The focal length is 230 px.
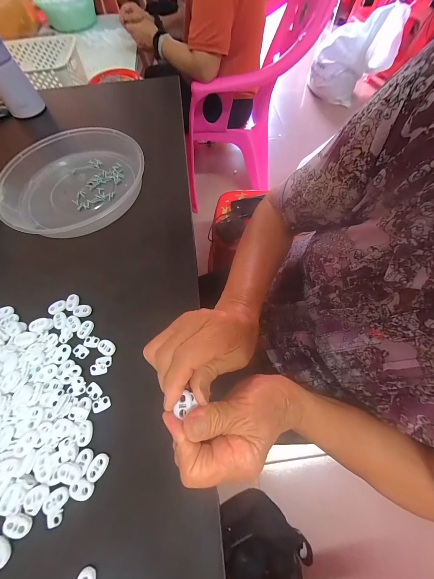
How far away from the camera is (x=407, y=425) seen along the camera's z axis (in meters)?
0.214

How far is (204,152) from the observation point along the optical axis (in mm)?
1475

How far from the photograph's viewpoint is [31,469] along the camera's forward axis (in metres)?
0.230

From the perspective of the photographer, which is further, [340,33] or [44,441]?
[340,33]

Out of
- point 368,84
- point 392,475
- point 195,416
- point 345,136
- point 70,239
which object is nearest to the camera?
point 195,416

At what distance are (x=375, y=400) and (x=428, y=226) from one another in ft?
0.571

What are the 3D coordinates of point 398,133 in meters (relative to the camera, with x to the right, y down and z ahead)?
(0.131, -0.114, 0.156)

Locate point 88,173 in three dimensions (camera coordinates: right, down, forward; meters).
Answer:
(-0.241, -0.218, 0.411)

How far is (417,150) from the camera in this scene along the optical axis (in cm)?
14.9

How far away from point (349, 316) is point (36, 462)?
34.3 cm

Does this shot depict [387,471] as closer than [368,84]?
Yes

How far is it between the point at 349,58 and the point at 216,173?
1278 millimetres

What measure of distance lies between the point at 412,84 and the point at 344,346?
0.732ft

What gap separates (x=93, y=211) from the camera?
372mm

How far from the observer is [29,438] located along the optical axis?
23.4cm

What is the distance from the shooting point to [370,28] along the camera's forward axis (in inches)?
53.62

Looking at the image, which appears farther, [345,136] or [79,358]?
[79,358]

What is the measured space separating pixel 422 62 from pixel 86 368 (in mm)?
397

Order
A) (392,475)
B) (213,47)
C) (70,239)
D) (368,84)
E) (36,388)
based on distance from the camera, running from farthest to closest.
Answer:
(368,84)
(213,47)
(70,239)
(36,388)
(392,475)

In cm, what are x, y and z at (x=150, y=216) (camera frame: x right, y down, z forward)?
(-11.3, -12.6, 37.7)

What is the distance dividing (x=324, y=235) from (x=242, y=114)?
3.280 ft

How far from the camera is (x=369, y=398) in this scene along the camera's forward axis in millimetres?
241

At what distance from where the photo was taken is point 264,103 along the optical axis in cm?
91.0
